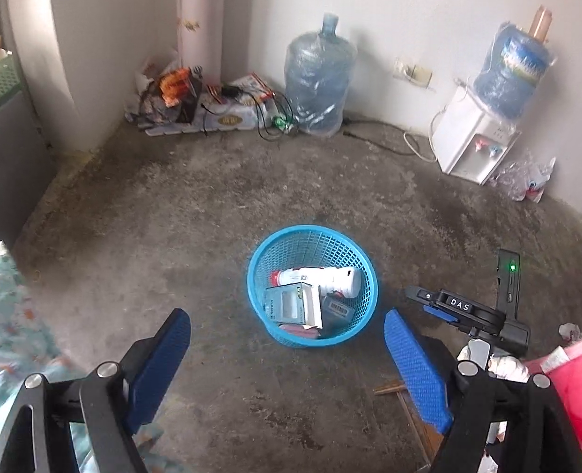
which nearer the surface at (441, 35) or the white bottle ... The white bottle
